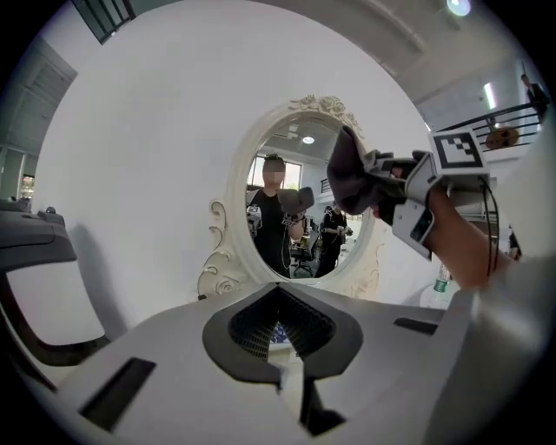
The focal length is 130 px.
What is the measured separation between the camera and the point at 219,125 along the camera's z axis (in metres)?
0.29

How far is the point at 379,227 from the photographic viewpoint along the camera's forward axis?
42.1cm

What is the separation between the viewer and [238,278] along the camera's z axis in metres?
0.33

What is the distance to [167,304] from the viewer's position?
0.29 m

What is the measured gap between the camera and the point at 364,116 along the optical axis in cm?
38.8

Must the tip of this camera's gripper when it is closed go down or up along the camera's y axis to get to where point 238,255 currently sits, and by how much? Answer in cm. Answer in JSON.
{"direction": "down", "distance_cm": 3.6}

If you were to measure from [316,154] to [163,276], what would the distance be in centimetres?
60.4

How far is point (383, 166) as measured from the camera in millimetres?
155

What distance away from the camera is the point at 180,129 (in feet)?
0.89

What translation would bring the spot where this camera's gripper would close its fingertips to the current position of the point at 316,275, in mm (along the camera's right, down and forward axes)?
(120, 127, 293)

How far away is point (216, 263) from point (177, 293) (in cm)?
16.2

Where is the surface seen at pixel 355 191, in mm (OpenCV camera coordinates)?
(126, -48, 191)

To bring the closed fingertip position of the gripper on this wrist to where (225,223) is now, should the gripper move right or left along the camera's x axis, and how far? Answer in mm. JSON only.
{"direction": "left", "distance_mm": 138}

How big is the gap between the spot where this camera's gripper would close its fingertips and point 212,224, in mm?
266

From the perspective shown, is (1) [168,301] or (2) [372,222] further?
(2) [372,222]

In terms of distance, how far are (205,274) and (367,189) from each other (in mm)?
405

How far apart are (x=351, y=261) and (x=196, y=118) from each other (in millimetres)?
680

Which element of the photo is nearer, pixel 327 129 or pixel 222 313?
pixel 222 313

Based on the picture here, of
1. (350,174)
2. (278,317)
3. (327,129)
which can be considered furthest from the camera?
(327,129)

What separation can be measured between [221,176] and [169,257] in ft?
0.86

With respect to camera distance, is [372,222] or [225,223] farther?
[372,222]

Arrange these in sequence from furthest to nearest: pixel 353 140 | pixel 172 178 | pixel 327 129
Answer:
pixel 327 129 > pixel 172 178 > pixel 353 140

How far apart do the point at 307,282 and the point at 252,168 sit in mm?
383

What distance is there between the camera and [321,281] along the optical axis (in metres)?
0.41

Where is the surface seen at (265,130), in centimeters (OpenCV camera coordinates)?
(-3.4, -25.0, 31.9)

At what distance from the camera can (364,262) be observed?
419mm

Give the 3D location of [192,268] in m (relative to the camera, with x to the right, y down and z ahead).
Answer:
(-0.227, 0.125, 0.302)
